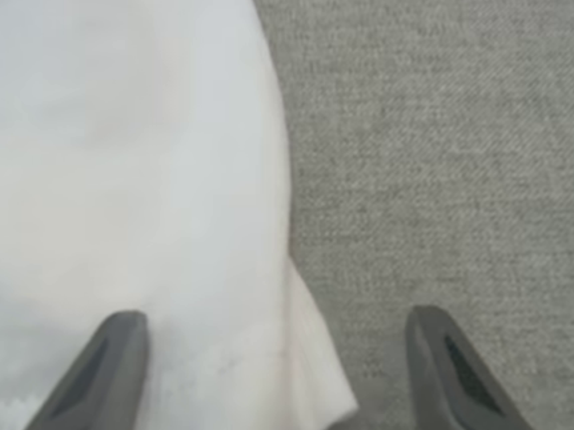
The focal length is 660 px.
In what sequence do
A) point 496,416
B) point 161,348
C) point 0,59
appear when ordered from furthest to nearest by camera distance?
point 0,59 > point 161,348 > point 496,416

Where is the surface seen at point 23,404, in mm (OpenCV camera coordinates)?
(-40, 29, 97)

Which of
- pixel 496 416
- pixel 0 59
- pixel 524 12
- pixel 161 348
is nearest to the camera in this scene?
pixel 496 416

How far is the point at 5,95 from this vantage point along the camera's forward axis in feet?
0.401

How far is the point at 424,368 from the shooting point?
0.093 m

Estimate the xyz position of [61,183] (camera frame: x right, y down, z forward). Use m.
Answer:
(-0.039, -0.005, 0.117)

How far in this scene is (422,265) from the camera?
109mm

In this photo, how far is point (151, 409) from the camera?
9.7cm

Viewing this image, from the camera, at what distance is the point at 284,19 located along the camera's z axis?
148mm

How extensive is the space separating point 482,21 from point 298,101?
45 mm

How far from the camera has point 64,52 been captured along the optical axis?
12.6 cm

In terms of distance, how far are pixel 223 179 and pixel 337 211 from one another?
0.82 inches

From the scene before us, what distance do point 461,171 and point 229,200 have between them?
4.2 cm

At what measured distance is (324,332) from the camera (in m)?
0.101

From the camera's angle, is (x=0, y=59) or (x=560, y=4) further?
(x=560, y=4)

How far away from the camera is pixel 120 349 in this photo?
9.4 cm

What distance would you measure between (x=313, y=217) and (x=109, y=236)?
3.5 cm

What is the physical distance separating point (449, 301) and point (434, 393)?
0.021 metres

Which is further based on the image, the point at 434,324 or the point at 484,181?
the point at 484,181

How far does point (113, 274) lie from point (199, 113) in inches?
1.39

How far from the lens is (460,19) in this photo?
0.146m

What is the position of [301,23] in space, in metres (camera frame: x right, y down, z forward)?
(0.003, -0.041, 0.147)
